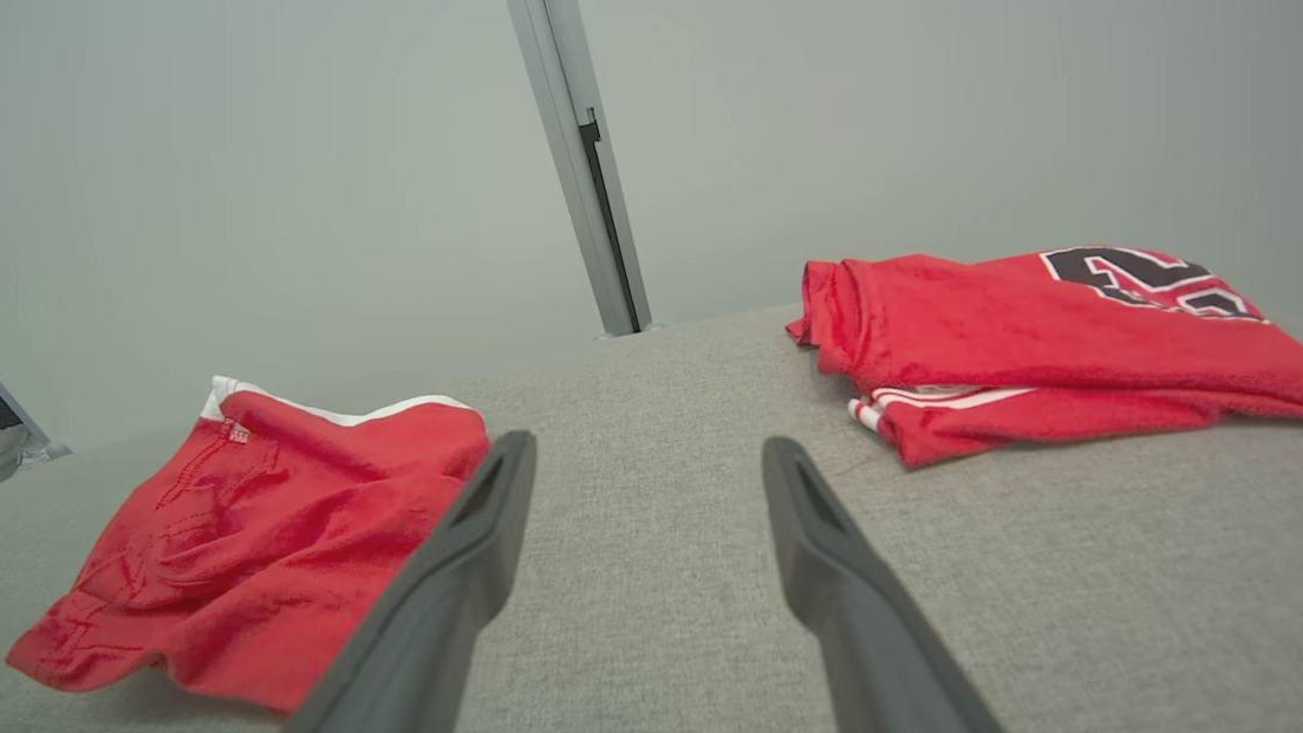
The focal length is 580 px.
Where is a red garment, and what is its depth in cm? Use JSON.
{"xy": [1090, 341], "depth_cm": 25.7}
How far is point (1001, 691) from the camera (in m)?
0.165
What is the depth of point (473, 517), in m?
0.086
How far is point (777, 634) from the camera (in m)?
0.194
